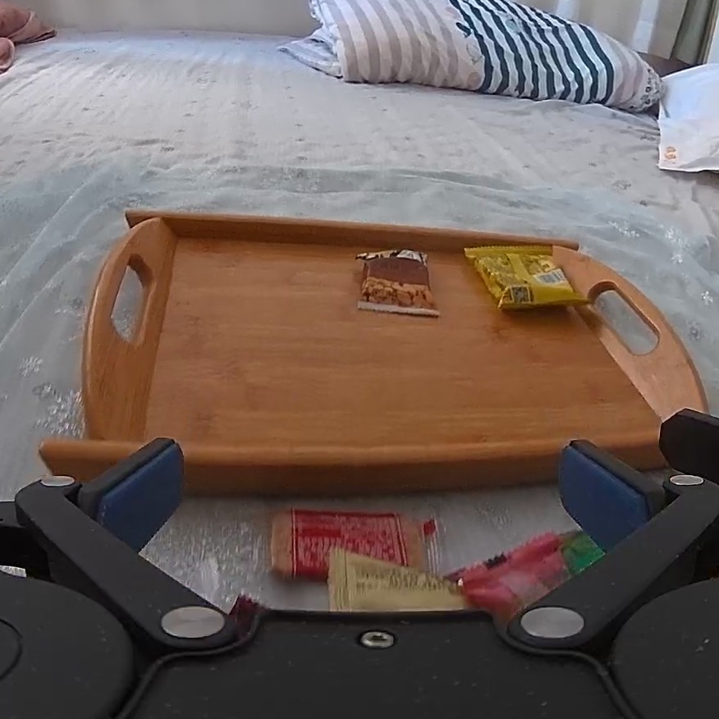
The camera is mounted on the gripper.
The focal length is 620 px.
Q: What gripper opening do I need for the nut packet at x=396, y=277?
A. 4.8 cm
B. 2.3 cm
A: A
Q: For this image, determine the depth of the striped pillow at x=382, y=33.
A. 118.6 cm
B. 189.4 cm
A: A
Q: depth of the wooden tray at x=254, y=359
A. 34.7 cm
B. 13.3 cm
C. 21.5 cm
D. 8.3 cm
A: A
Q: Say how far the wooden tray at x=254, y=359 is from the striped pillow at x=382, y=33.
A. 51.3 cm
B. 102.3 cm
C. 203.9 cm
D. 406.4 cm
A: B
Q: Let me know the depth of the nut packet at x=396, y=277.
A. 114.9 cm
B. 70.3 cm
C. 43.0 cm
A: C
